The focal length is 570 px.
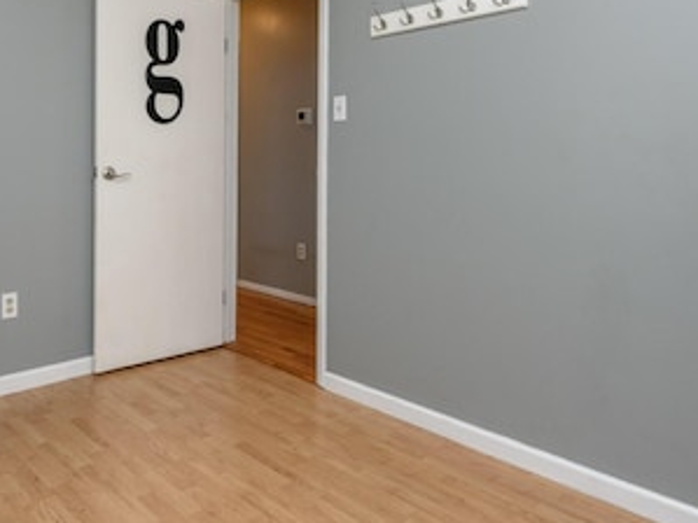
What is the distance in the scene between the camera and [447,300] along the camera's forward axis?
7.94ft

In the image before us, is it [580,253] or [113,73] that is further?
[113,73]

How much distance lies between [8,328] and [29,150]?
0.83 m

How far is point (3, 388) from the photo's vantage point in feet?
8.31

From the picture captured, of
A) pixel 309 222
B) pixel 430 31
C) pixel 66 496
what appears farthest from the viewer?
pixel 309 222

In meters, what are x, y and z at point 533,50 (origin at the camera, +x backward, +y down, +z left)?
(-2.05, -0.76, -0.63)

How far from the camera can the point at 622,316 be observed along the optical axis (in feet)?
6.66

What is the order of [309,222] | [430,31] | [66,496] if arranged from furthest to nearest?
[309,222] > [430,31] > [66,496]

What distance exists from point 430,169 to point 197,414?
1.42 m

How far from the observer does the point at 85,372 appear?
2.83 meters

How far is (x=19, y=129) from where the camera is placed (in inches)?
94.7

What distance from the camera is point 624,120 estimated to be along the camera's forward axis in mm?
1929

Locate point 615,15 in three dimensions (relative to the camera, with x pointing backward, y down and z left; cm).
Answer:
(-189, -81, -83)

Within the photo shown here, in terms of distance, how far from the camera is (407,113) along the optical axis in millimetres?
2414

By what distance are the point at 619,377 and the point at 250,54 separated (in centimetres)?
361

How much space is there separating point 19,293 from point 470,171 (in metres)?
2.08

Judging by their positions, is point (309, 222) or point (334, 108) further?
point (309, 222)

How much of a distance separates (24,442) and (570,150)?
2.25m

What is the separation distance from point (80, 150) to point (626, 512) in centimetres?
260

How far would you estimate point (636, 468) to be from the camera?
2.07 metres

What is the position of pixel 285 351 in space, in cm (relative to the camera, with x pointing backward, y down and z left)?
(-337, 48, 39)

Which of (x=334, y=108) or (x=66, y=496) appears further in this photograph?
(x=334, y=108)

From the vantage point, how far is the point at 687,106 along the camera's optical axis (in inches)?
71.8
